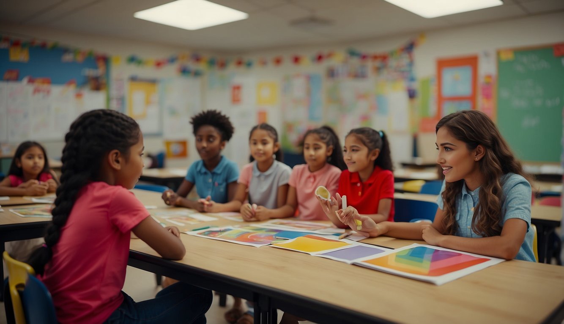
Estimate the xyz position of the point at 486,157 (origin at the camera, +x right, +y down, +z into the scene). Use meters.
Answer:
(0.72, -0.02, 1.57)

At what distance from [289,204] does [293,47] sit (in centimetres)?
467

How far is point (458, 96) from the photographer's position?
526cm

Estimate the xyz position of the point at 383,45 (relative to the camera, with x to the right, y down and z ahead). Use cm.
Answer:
(132, -152, 579)

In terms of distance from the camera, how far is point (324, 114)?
646 centimetres

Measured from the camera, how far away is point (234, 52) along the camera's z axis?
721 centimetres

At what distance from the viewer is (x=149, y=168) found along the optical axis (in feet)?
19.2

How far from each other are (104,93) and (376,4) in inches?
149

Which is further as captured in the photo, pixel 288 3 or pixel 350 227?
pixel 288 3

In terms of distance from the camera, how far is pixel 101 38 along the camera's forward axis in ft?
19.3

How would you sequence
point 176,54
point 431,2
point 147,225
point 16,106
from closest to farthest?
1. point 147,225
2. point 431,2
3. point 16,106
4. point 176,54

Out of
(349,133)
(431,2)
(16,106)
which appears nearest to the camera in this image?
(349,133)

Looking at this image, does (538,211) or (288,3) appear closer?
(538,211)

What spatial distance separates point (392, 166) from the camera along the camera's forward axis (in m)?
2.24

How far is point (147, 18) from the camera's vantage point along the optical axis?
4.93 meters

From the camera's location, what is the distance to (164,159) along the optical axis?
658 centimetres

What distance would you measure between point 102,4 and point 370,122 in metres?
3.54

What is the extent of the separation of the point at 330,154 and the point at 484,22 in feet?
11.7

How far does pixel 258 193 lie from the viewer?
2604 mm

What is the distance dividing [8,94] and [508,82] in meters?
5.72

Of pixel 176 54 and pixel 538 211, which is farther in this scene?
pixel 176 54

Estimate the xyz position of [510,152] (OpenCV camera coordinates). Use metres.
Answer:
(0.82, -0.04, 1.60)

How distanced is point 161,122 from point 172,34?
1.45 meters
